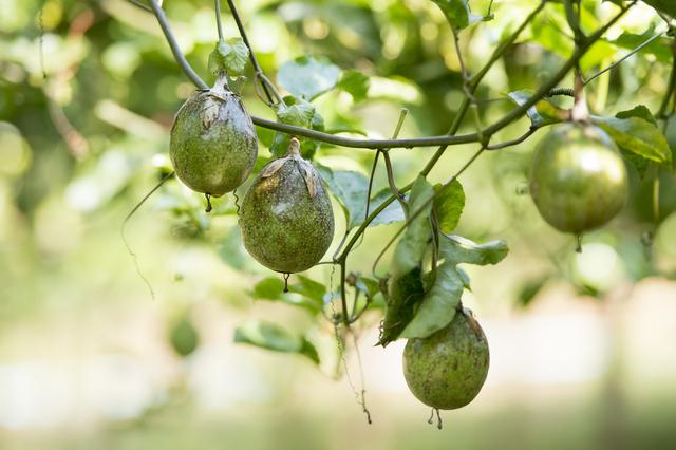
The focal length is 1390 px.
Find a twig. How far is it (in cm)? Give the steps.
Position in the image: (623, 58)
Edge pixels: (584, 83), (663, 32)
Size in the image = √((663 − 584)² + (83 − 32)²) = 94 px
Real size ≈ 5.6 cm
Depth = focal length × real size ÷ size in the image = 1390 × 5.6 ÷ 94 = 82.8 cm
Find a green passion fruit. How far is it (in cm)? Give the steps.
Position in the image: (287, 214)
Edge pixels: (285, 273), (292, 138)
Size in the image = √((292 − 285)² + (273 − 138)²) = 135 px
Real size ≈ 7.5 cm
Depth = focal length × real size ÷ size in the image = 1390 × 7.5 ÷ 135 = 77.2 cm
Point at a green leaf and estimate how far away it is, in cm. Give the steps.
Position in the image: (409, 265)
Edge pixels: (383, 345), (426, 181)
Size in the image = √((426 − 383)² + (345 − 181)²) = 170 px
Real size ≈ 9.2 cm
Depth = focal length × real size ÷ size in the image = 1390 × 9.2 ÷ 170 = 75.2 cm
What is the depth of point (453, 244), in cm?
78.7
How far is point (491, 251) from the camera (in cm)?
80.1
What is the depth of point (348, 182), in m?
0.930
